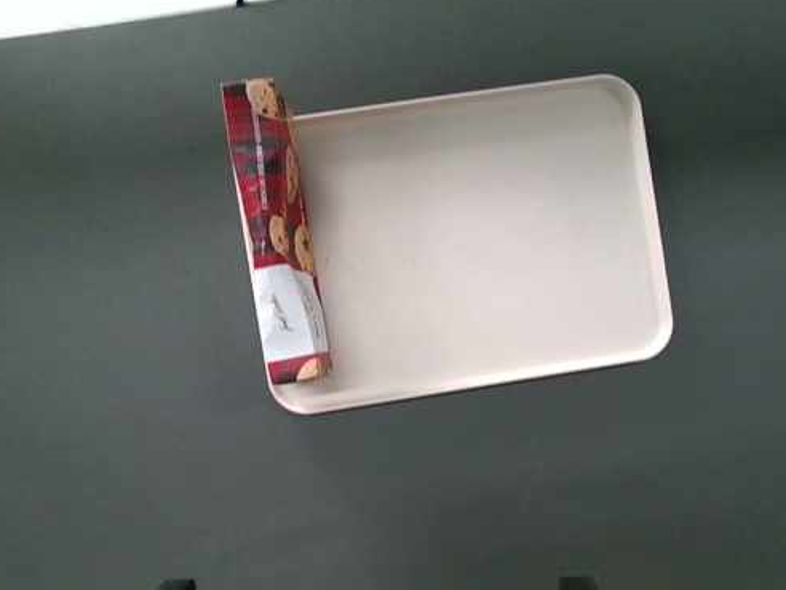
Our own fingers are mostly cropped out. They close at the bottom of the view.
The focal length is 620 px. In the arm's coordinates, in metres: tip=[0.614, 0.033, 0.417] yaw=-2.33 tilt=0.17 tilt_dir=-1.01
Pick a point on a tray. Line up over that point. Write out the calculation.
Tray: pixel (497, 227)
Spot straight below the gripper: (385, 439)
Gap right in the image ~ 0.101 m
Gap up in the image ~ 0.187 m
Image right, in the arm's axes = (cos(yaw), sin(yaw)) = (cos(-2.33), sin(-2.33)) = (-0.688, -0.725)
Image up, in the arm's axes = (-sin(yaw), cos(yaw)) = (0.725, -0.688)
Move = gap right * image right + gap up * image up = 0.101 * (-0.688, -0.725) + 0.187 * (0.725, -0.688) = (0.066, -0.202) m
New position = tip + move = (0.614, 0.033) + (0.066, -0.202) = (0.680, -0.169) m
Length of the move = sqrt(0.066**2 + (-0.202)**2) = 0.213 m
Lined up before the move (within 0.02 m)? 0.213 >= 0.02, so no
